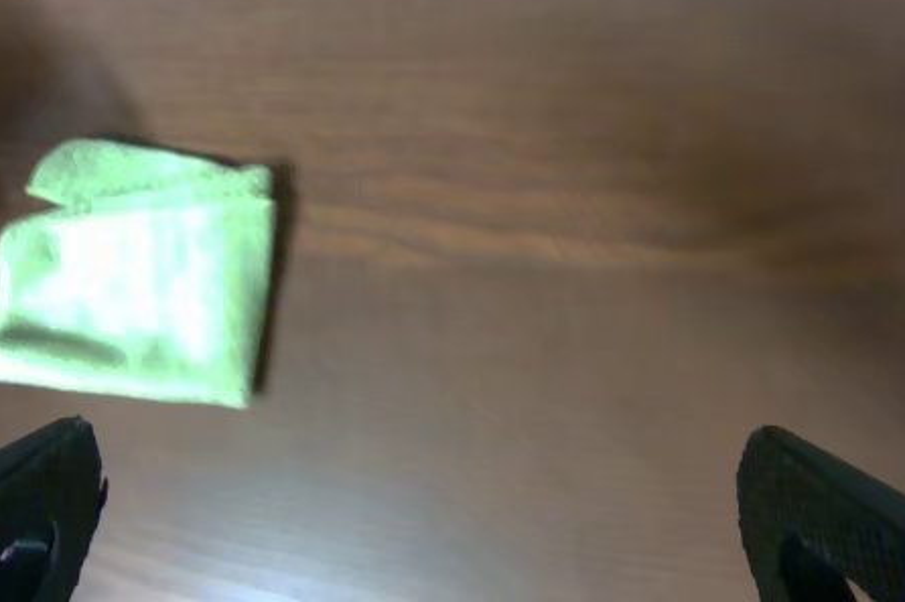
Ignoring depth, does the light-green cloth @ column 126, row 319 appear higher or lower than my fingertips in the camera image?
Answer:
higher
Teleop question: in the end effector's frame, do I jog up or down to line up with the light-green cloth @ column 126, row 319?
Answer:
down
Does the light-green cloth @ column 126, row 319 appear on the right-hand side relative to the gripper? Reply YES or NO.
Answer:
NO
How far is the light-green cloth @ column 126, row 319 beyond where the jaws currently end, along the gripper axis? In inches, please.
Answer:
9.1 in
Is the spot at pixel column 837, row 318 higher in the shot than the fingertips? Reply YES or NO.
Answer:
YES
